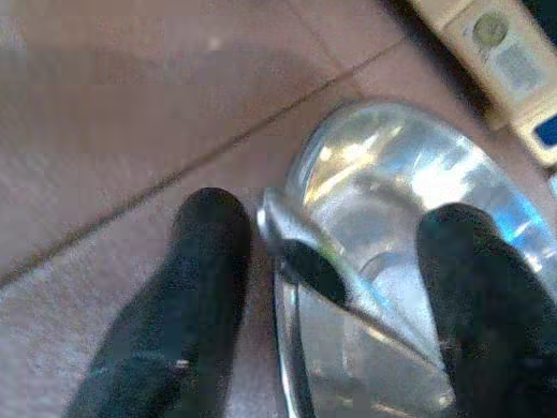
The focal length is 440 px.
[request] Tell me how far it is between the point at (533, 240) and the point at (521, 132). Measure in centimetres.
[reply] 10.2 cm.
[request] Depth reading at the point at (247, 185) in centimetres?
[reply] 14.0 cm.
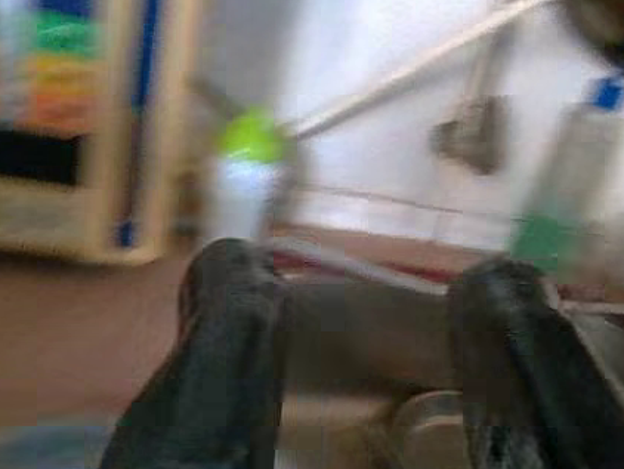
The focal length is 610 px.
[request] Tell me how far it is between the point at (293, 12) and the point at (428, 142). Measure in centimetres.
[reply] 17.3 cm.
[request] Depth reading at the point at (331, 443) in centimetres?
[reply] 49.4 cm.
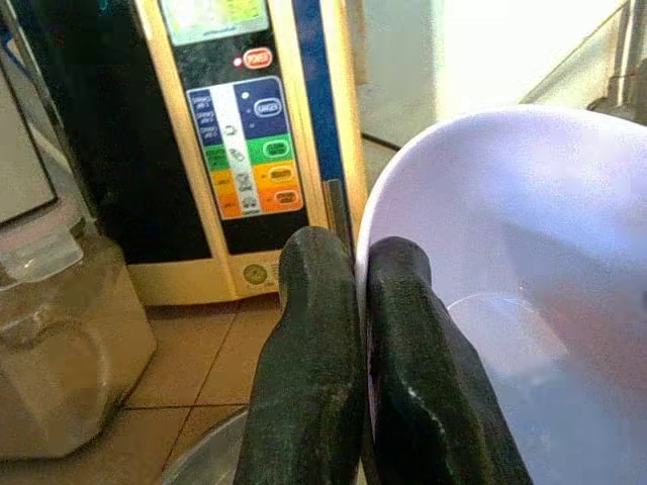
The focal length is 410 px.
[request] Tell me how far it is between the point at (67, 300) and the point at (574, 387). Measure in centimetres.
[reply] 26.1 cm.
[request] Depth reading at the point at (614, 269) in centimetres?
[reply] 14.6 cm.
